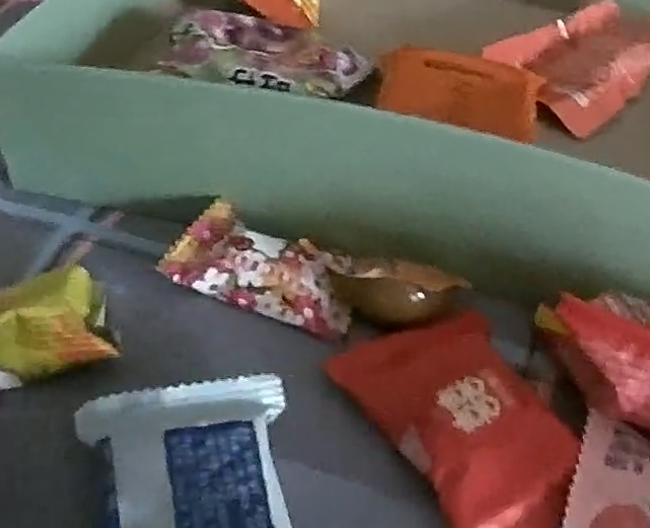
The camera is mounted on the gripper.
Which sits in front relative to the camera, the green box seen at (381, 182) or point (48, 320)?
point (48, 320)

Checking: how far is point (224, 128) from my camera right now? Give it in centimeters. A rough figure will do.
~22 cm

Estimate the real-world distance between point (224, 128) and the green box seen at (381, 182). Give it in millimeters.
~49 mm

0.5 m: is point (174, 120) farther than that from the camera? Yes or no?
no

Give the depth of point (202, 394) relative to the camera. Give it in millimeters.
~181 mm

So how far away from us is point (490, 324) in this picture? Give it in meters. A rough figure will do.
~0.23 m

